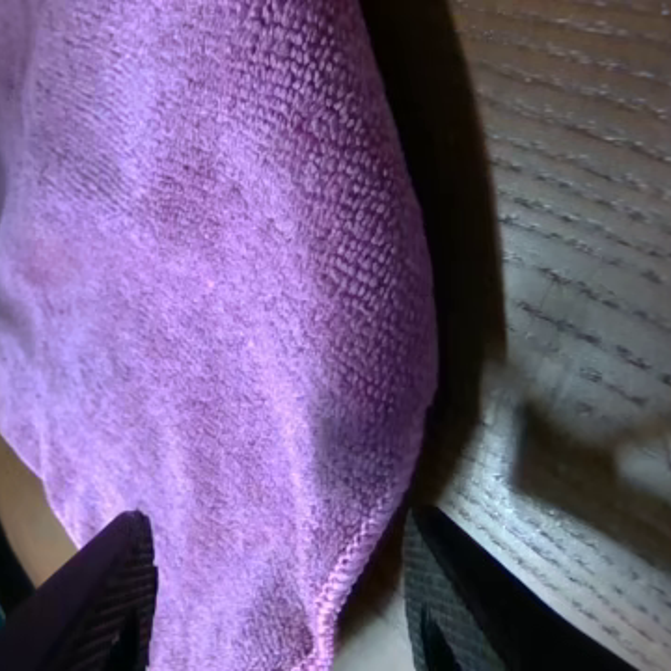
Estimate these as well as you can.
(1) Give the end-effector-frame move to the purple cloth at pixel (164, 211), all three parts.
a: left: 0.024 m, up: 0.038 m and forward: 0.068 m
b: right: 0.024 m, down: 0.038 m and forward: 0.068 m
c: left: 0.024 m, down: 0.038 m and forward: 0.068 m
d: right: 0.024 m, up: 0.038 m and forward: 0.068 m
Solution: a
